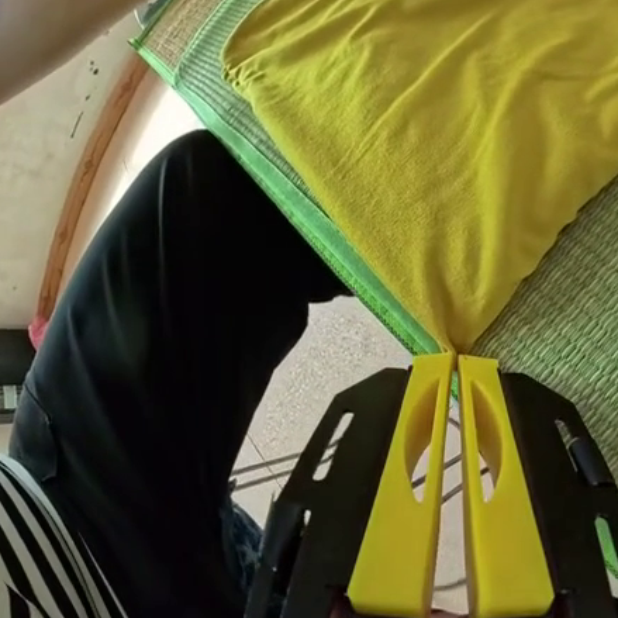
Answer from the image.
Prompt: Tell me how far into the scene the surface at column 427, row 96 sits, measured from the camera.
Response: Around 20.7 centimeters.

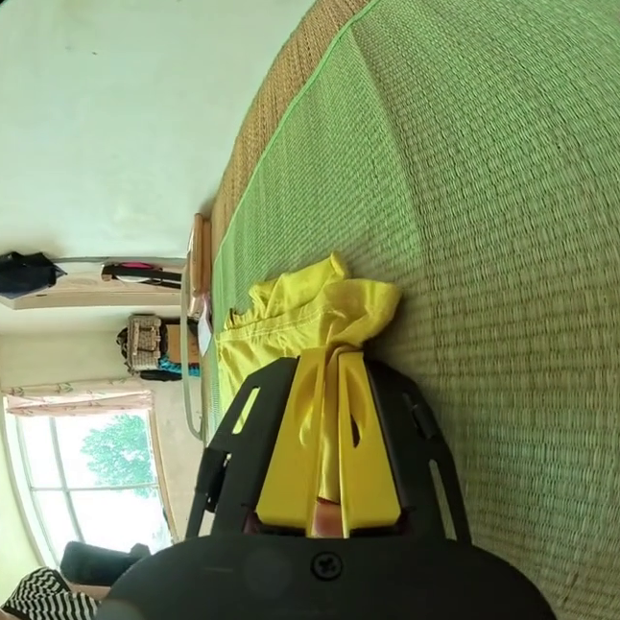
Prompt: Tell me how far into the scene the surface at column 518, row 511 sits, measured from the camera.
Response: Around 7.5 centimeters.

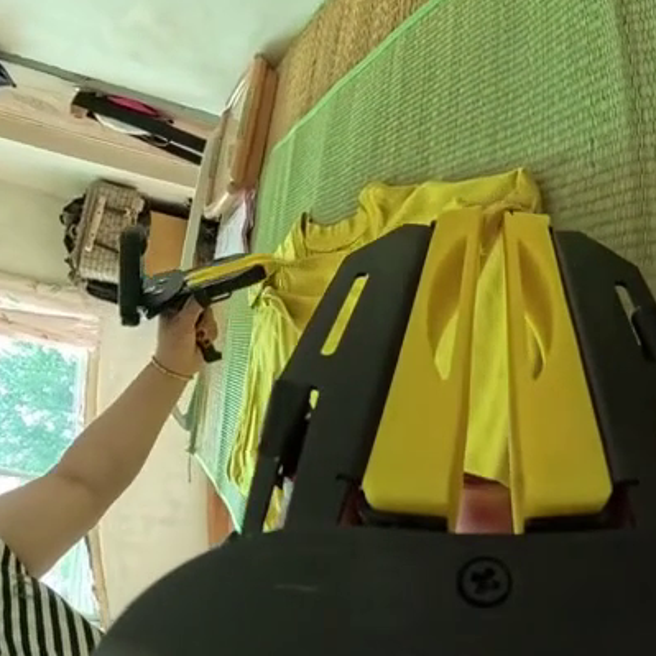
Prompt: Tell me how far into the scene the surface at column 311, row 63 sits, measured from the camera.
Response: Around 76.0 centimeters.

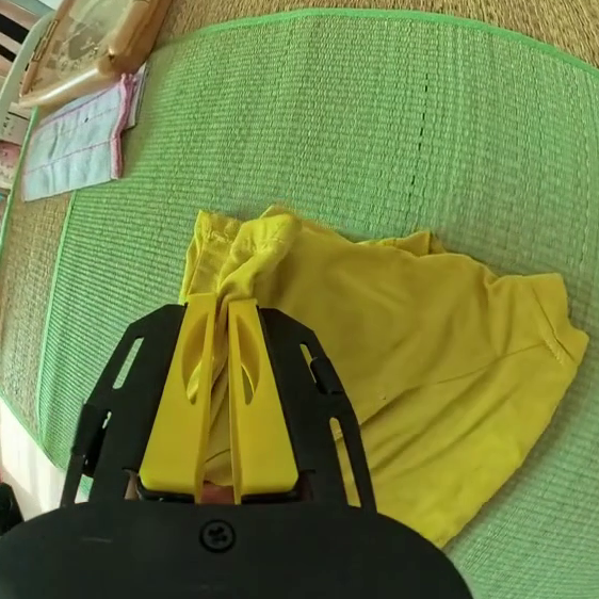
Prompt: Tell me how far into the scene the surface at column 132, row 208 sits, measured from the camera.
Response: Around 31.7 centimeters.

